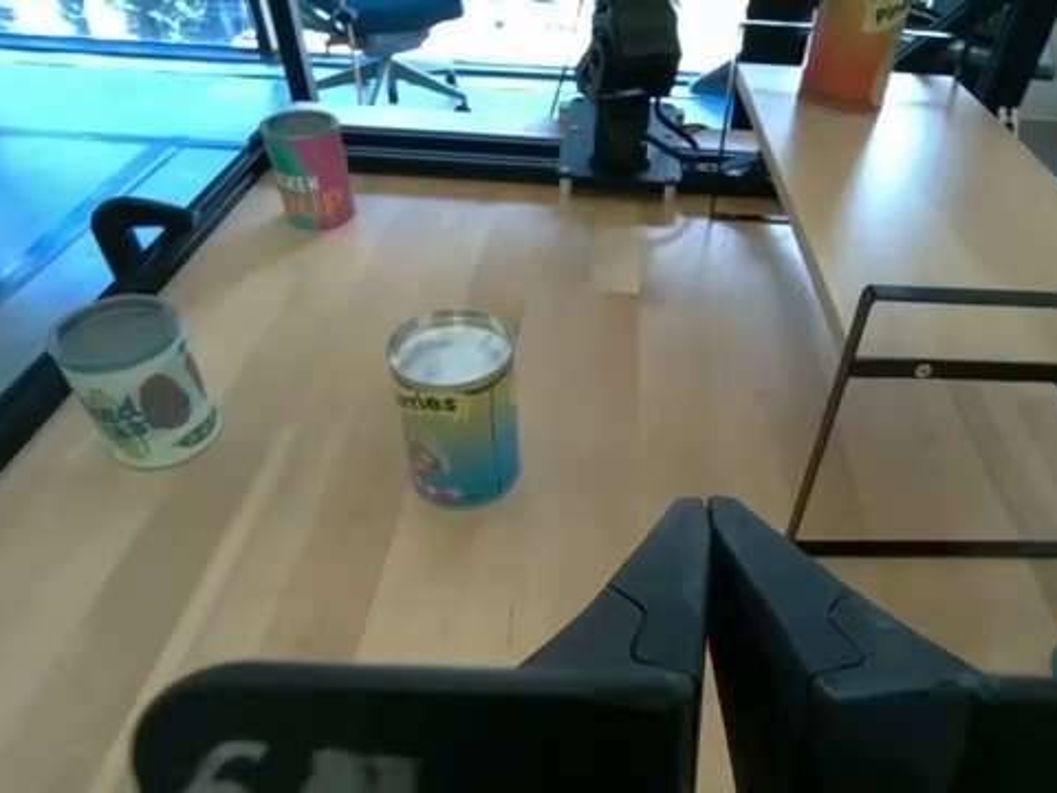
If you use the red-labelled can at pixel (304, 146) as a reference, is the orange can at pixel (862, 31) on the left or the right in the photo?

right

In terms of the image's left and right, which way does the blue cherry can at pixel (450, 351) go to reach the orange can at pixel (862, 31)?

right

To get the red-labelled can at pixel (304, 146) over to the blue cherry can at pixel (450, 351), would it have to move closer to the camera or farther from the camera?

closer

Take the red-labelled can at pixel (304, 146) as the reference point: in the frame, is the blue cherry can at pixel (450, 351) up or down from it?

down

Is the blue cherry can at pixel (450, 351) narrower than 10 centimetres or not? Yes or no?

yes

